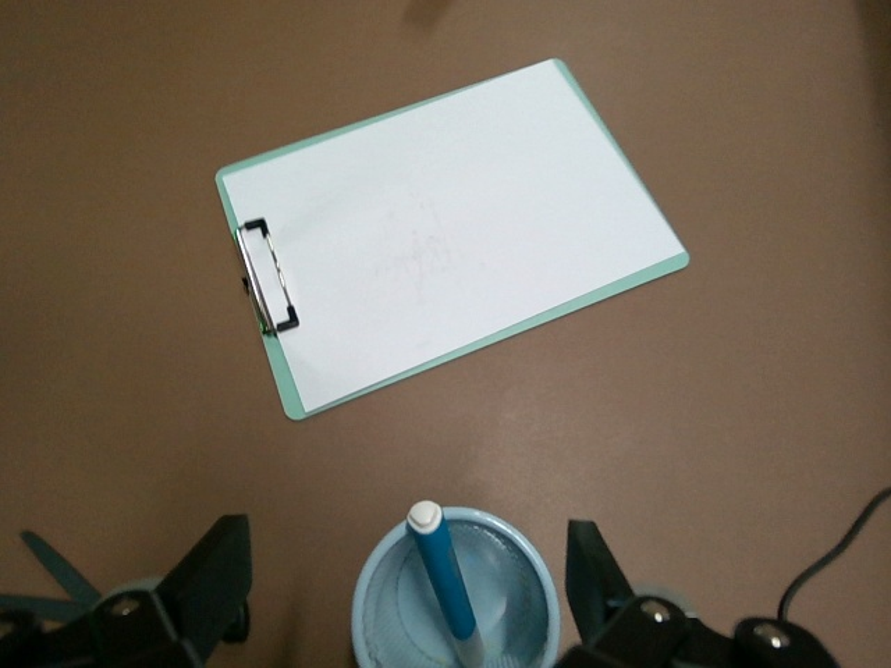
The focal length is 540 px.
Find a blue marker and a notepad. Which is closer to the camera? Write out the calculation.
Blue marker: pixel (428, 528), depth ≈ 22.2 cm
Notepad: pixel (440, 226), depth ≈ 41.0 cm
Compare the depths: 22.2 < 41.0
Answer: blue marker
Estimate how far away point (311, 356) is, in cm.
37.3
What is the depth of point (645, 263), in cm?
39.6
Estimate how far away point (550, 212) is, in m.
0.413
